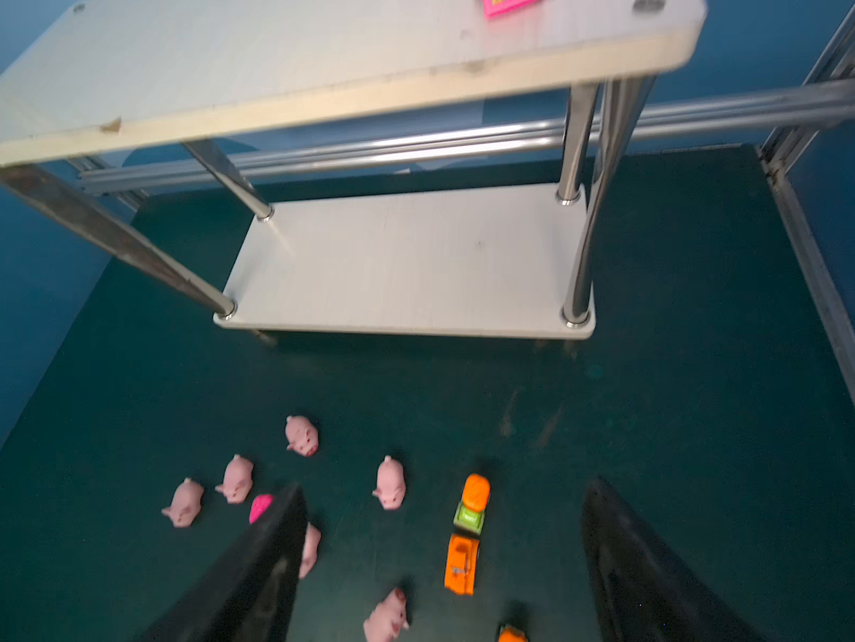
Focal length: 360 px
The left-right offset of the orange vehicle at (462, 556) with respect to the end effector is 1.2 in right.
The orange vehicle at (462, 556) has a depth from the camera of 13.8 in.
